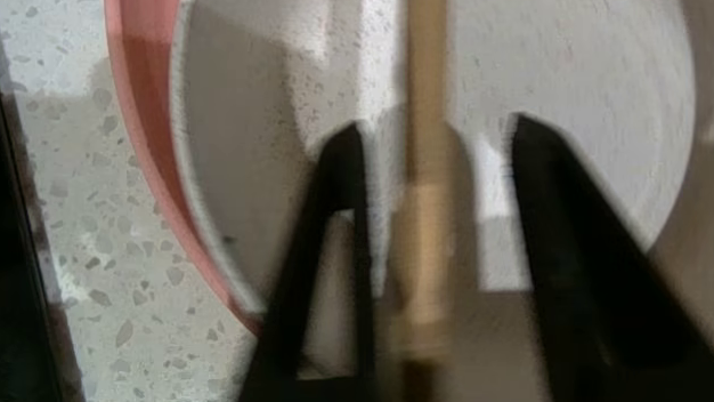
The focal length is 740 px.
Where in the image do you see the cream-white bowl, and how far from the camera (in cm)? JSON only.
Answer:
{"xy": [608, 32], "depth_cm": 16.0}

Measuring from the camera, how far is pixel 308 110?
0.528ft

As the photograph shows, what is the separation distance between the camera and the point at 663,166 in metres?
0.16

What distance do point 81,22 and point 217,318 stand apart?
0.07m

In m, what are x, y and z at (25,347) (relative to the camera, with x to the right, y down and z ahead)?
(-0.070, 0.031, 0.159)

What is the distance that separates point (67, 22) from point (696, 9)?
13.9 centimetres

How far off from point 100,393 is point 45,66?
74 millimetres

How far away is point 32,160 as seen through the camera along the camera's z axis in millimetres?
169

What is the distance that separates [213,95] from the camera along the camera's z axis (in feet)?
0.45

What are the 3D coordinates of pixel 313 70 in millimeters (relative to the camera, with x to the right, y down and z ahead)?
(-10, -28, 161)

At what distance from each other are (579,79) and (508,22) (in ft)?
0.07

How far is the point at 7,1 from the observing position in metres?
0.17

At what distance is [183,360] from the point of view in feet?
0.53

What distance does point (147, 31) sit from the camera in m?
0.15

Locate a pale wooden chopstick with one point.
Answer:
[428, 43]

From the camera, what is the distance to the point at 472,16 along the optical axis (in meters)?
0.16
